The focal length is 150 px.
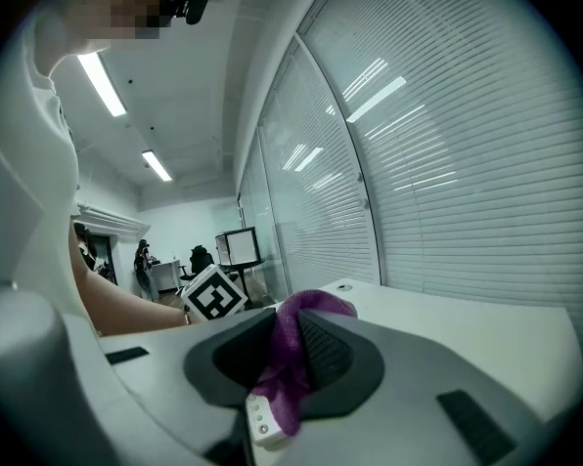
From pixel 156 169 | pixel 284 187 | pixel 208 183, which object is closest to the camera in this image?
pixel 284 187

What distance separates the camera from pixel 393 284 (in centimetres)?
48.7

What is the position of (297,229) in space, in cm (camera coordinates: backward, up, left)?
(-111.7, 2.9, -4.9)

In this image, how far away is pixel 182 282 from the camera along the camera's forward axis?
3433 mm

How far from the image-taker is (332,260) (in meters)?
0.80

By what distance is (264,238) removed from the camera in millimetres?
2052

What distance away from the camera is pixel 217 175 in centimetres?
418.0

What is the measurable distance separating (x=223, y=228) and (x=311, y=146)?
3.98m

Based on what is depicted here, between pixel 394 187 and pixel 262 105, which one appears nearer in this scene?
pixel 394 187

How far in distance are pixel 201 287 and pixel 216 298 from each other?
2.4 cm

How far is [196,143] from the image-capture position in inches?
108.25

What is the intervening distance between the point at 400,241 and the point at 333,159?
467mm

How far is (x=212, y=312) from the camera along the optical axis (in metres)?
0.16

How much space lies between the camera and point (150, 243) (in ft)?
10.58

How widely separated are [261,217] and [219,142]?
242.1 cm

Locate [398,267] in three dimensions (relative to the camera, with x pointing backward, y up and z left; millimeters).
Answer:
(-466, -122, -390)

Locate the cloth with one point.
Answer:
(290,374)

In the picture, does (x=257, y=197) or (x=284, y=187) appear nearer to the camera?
(x=284, y=187)
